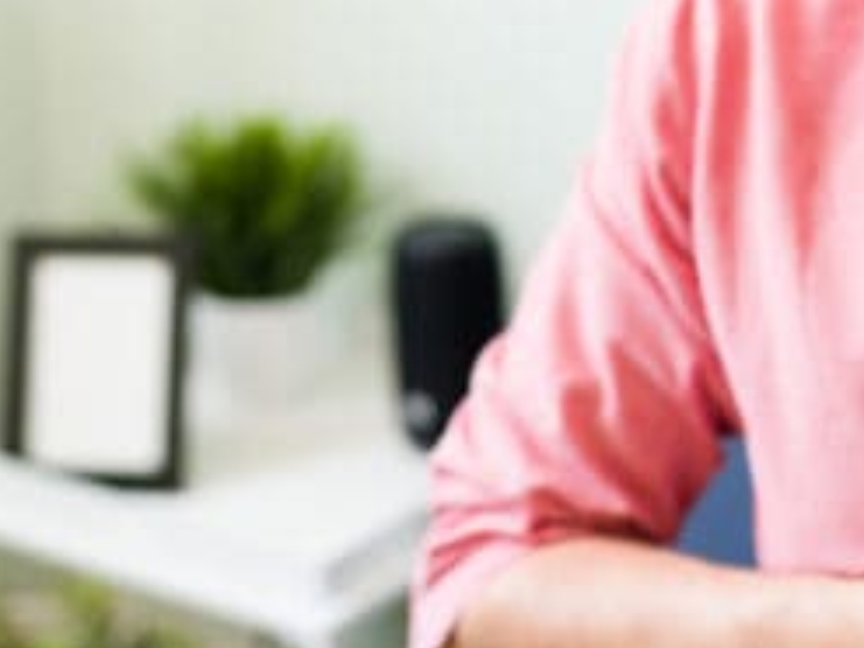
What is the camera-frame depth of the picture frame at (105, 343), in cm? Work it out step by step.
Edges: (92, 230), (92, 481)
True size across the line of sight ~ 22.7 cm
Size in pixels = 481 - 230 = 251 px
Focal length ~ 2170 px
Distance from the camera = focal length * true size / size in pixels = 2170 * 22.7 / 251 = 196.3 cm
